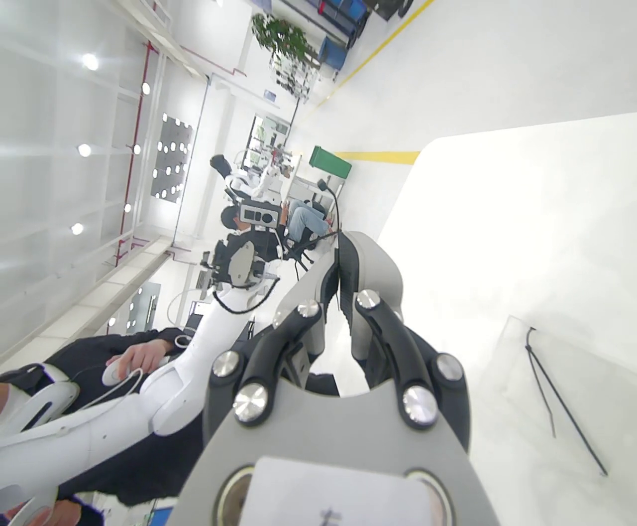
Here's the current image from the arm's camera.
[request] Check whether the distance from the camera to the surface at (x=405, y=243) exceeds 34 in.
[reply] No
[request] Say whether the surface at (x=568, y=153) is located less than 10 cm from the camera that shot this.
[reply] No
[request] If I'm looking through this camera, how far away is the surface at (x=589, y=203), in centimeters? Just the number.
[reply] 22.4
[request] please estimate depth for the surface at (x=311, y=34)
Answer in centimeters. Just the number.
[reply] 412.8
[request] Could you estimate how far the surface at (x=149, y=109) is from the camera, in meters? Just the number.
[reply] 5.257
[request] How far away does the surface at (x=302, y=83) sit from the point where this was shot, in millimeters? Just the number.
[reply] 5361
